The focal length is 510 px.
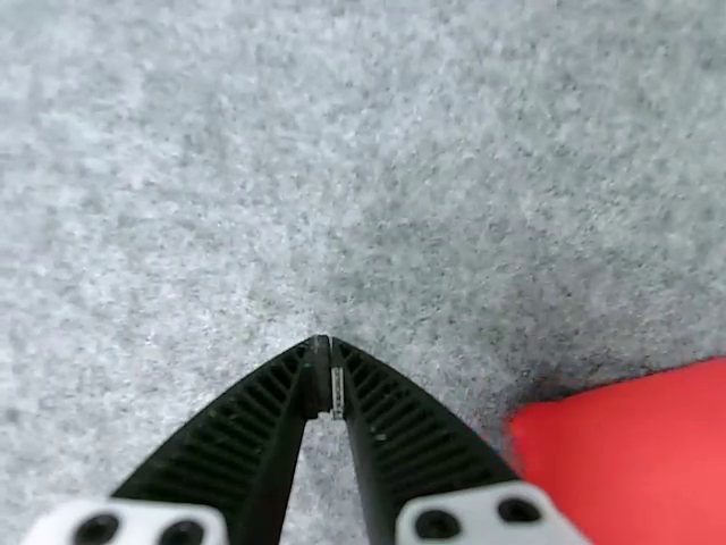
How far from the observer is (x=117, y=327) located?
0.397 ft

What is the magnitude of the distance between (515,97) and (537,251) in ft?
0.112

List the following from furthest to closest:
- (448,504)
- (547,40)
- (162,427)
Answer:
1. (162,427)
2. (547,40)
3. (448,504)

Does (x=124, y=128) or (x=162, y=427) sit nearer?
(x=124, y=128)

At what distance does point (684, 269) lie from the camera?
4.71 inches

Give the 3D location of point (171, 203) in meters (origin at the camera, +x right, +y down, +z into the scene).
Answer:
(-0.038, -0.014, 0.112)

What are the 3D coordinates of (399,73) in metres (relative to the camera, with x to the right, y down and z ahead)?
(0.010, -0.039, 0.105)

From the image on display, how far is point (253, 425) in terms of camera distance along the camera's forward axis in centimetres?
9.4

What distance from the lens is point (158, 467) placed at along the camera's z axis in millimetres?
84

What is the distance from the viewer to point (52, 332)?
0.121m

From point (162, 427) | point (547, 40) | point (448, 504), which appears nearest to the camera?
point (448, 504)

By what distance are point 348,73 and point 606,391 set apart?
98mm

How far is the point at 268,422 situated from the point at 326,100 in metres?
0.065

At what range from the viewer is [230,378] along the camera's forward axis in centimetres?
12.6

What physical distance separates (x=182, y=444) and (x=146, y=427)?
4.7 centimetres

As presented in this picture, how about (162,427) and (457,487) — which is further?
(162,427)

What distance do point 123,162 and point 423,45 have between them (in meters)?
0.067

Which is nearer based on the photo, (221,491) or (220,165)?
(221,491)

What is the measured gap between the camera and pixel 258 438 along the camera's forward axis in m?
0.092

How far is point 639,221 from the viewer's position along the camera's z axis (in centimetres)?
11.6

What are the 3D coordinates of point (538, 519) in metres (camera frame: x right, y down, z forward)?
(0.026, 0.035, 0.073)

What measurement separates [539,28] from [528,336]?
0.222 ft

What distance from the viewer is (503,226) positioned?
11.5 cm
